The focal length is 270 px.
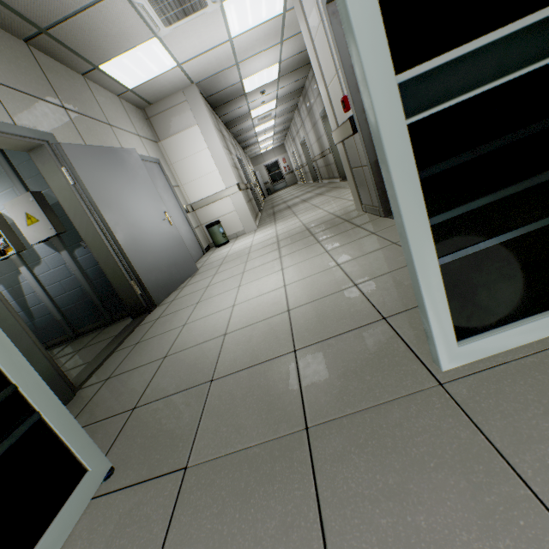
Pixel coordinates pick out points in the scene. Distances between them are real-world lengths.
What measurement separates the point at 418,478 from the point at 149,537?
0.85 m

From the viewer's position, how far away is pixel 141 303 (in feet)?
11.0

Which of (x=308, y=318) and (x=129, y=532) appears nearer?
(x=129, y=532)

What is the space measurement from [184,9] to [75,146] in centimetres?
230

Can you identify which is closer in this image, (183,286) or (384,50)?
(384,50)

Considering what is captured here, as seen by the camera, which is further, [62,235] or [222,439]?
[62,235]

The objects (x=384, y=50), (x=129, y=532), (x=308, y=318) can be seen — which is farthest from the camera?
(x=308, y=318)

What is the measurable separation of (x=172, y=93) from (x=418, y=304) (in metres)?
6.75

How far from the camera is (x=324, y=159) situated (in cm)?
1042

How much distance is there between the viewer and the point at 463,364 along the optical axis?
1.00m

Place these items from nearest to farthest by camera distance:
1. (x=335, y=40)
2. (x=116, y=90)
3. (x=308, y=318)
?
(x=308, y=318) → (x=335, y=40) → (x=116, y=90)

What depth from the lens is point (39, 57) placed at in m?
3.26

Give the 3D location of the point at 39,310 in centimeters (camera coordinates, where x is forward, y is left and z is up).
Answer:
(366, 314, -47)

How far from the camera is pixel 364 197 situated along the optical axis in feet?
12.0

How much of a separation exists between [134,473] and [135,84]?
589 cm

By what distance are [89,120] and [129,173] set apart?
0.93m

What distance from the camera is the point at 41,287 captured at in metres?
3.52

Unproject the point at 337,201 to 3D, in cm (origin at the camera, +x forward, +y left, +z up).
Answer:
(570, -131, 152)

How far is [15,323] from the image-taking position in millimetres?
1859

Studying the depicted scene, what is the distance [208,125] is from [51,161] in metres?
3.91

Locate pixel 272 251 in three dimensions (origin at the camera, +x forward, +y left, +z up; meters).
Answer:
(3.84, 0.03, 0.32)

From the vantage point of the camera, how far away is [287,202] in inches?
393

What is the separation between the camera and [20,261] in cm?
340
